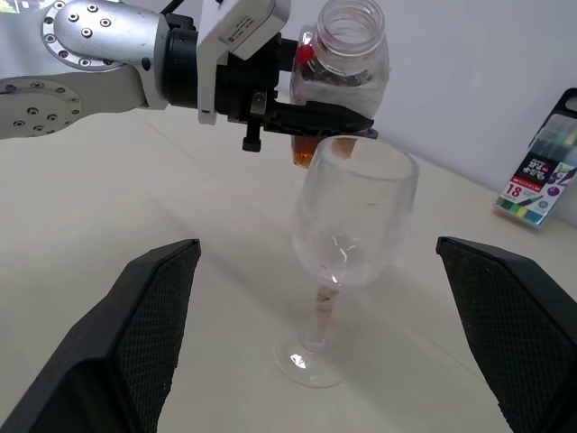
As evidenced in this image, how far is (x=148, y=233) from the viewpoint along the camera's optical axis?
37.0 centimetres

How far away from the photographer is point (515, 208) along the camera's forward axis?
1.642 feet

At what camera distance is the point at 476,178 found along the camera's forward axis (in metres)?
0.612

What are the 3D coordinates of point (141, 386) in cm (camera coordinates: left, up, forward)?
(2.6, -3.1, 6.5)

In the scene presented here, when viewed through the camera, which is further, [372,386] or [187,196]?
[187,196]

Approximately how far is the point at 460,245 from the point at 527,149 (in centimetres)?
52.4

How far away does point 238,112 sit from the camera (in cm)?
22.4

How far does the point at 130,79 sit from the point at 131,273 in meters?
0.179

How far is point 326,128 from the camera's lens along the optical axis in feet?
0.740

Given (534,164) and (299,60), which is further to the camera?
(534,164)

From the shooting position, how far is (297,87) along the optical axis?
0.700 feet

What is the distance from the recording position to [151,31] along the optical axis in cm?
20.4

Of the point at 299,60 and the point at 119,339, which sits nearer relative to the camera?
the point at 119,339

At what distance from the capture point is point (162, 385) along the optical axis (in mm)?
74

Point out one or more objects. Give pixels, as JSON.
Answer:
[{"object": "little amber-brown drink", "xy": [306, 153]}, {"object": "glass", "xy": [346, 234]}]

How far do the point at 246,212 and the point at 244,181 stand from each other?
7.8 centimetres

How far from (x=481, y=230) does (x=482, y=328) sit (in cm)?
46.3

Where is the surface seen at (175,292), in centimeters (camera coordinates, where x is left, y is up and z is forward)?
(2.5, -1.8, 8.3)
